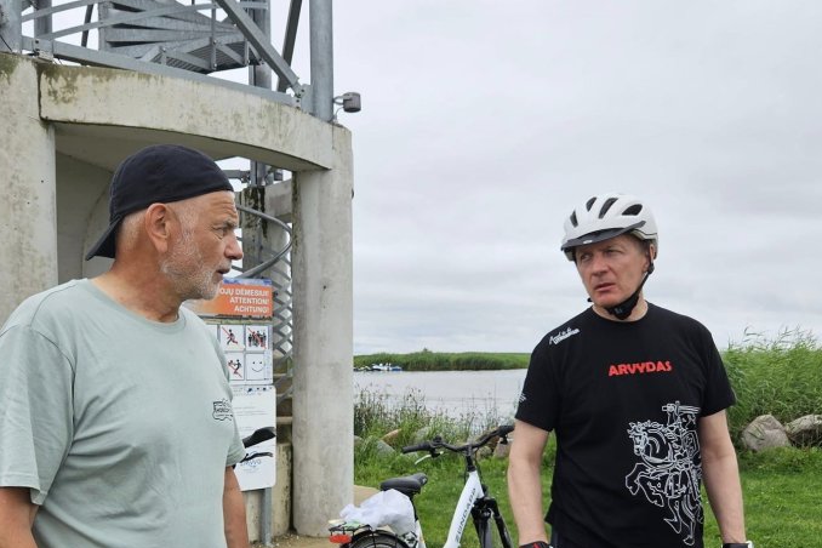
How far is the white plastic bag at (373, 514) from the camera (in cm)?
429.7
